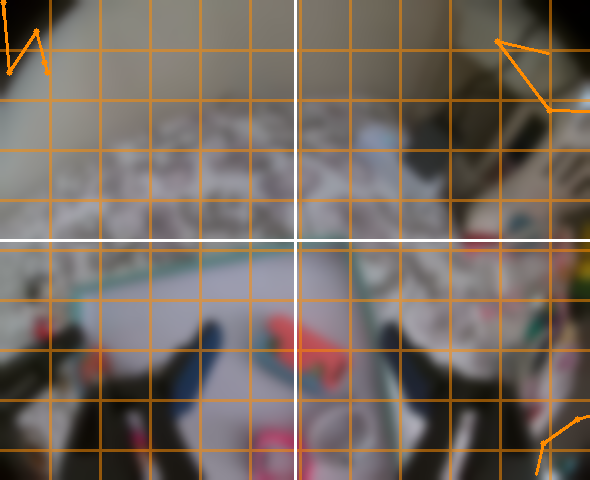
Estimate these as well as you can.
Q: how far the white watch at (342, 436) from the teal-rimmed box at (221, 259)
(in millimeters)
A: 180
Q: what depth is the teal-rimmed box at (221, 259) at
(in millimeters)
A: 173
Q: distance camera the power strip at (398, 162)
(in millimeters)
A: 216
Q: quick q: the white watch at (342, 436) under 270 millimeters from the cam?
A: yep
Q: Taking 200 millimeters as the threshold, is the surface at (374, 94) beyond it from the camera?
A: yep
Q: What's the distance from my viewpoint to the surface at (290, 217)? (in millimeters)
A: 219
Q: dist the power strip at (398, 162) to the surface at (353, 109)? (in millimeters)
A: 154
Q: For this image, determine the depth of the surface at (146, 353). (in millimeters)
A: 163
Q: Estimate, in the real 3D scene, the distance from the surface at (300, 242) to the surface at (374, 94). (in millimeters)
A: 353
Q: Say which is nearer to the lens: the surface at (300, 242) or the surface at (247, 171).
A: surface at (300, 242)
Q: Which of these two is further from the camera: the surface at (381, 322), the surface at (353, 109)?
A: surface at (353, 109)
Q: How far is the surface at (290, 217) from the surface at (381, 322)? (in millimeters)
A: 130
